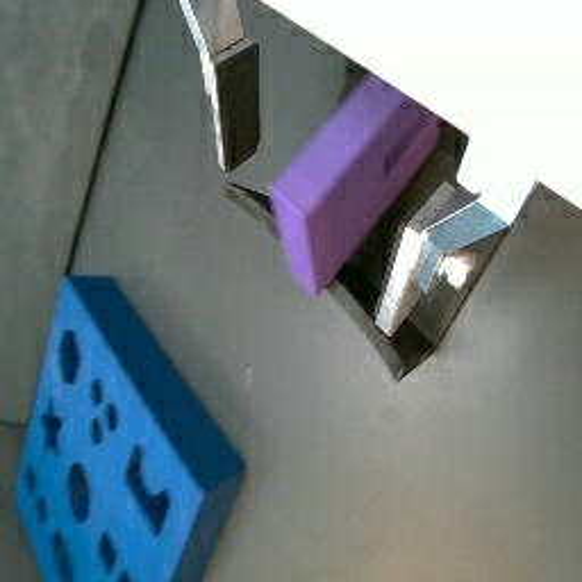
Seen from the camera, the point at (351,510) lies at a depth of 9.4 in.
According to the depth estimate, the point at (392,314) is 5.0 in from the camera.
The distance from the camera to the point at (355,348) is 9.4 in.
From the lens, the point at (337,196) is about 5.8 in away.
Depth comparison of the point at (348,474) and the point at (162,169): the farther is the point at (162,169).
